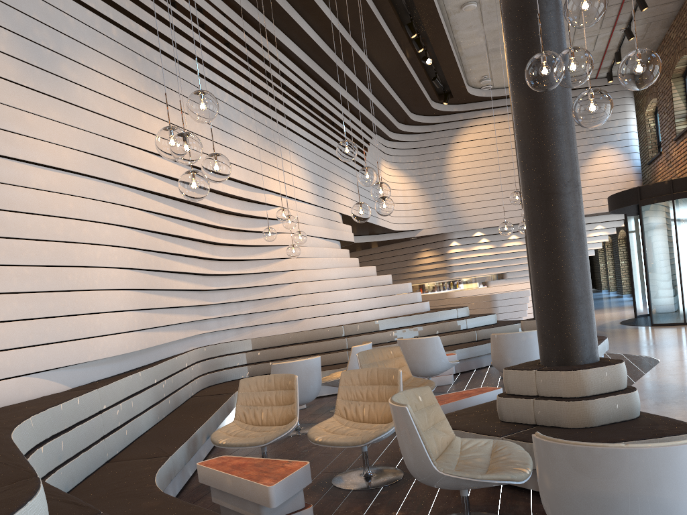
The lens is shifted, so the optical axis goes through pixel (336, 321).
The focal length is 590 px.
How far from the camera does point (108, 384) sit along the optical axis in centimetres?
438

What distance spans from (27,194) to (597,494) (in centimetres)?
391

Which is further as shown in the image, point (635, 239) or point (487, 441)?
point (635, 239)

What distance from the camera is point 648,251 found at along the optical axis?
11643 millimetres

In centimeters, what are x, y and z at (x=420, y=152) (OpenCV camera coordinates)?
(226, -453, 1587)

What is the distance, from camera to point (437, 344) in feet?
22.4

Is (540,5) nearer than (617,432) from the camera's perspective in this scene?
No

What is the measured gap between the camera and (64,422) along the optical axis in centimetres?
357

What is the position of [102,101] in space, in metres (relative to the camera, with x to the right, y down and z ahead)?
(-1.94, -1.82, 4.89)

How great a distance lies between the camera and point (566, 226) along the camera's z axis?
3806 mm

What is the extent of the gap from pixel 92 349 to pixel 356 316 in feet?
16.9

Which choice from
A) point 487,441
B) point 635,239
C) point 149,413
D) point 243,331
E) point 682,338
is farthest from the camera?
point 635,239

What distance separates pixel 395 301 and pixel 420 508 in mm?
6410

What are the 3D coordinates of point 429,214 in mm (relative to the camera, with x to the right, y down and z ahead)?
(2503, -2887, 16020)

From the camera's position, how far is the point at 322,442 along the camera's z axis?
409 centimetres

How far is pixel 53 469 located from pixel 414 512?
6.96 ft

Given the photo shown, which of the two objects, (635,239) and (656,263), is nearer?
(656,263)

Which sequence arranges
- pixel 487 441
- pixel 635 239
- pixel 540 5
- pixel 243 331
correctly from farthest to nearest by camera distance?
pixel 635 239, pixel 243 331, pixel 540 5, pixel 487 441

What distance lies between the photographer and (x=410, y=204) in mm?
15853

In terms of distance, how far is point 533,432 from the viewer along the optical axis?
3682 millimetres

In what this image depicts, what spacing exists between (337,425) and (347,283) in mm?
5142

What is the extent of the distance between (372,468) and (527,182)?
7.70 feet

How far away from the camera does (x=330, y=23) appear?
9.24 m
